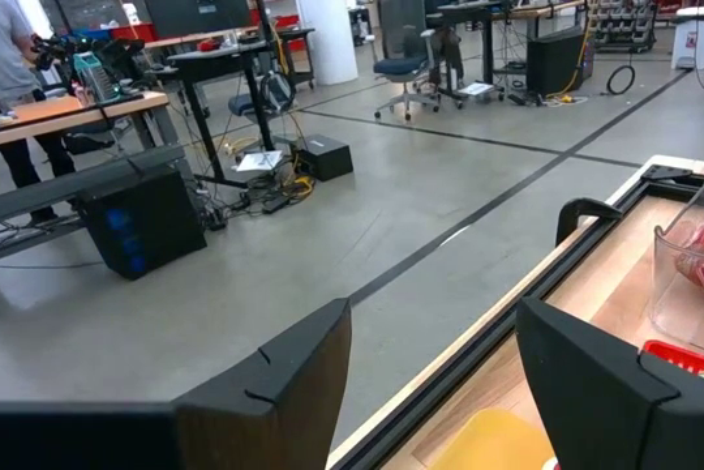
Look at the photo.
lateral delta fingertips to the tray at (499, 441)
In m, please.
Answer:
0.055 m right.
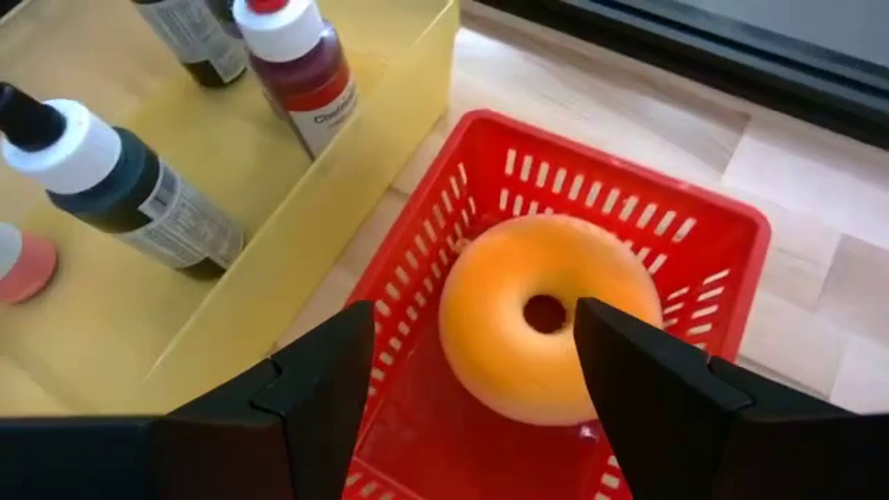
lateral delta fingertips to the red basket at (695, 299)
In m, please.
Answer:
0.082 m right.
